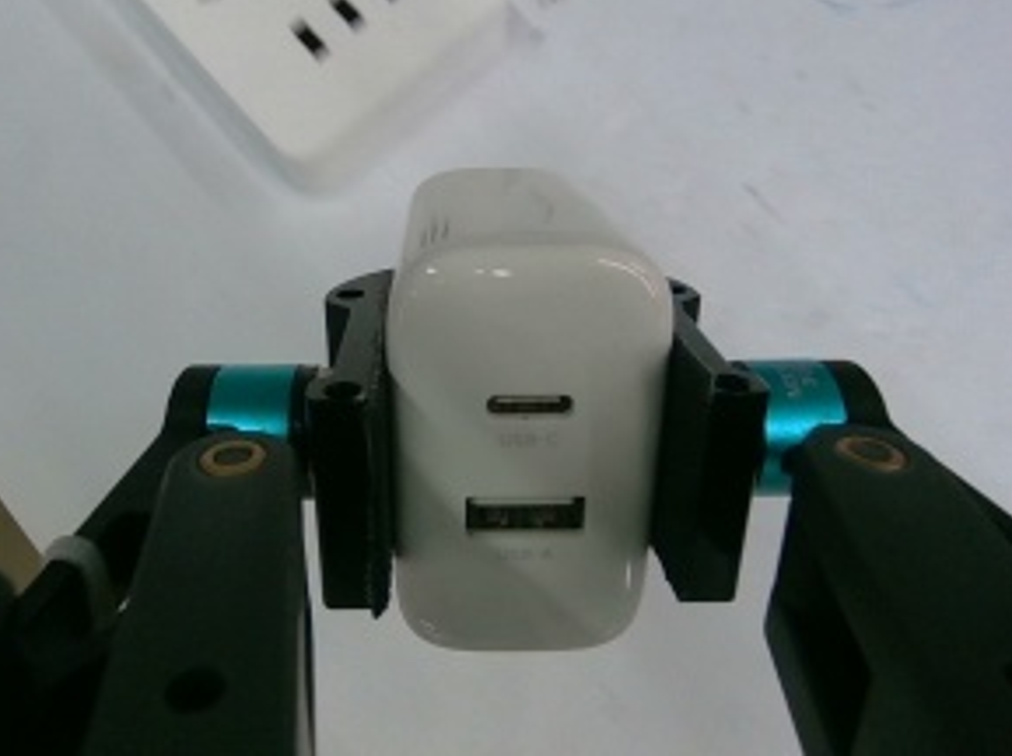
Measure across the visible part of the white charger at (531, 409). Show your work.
Physical size ≈ 3.2 cm
Edges: (397, 409), (660, 409)
Size in pixels = 660 − 397 = 263 px
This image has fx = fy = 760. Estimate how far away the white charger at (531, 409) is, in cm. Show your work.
Depth = focal length × physical size / size in pixels = 760 × 3.2 / 263 = 9.2 cm
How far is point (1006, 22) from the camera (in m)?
0.244
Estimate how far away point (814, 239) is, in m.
0.234
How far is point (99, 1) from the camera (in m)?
0.260
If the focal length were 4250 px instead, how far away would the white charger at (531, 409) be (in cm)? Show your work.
Depth = focal length × physical size / size in pixels = 4250 × 3.2 / 263 = 51.7 cm
